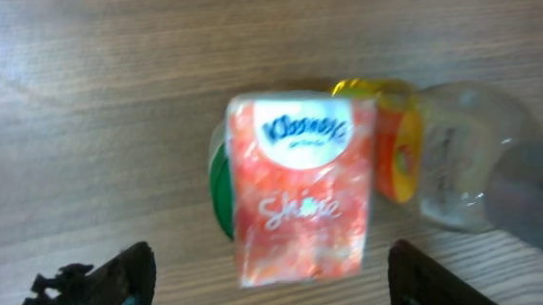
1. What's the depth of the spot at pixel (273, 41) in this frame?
210 mm
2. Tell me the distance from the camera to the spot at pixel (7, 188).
201 mm
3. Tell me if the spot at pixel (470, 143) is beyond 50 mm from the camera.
yes
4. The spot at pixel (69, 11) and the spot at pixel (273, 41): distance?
125 mm
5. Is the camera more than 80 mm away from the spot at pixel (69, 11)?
yes
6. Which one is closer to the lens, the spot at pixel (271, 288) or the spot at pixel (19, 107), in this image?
the spot at pixel (19, 107)
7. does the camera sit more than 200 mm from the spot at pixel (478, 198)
no
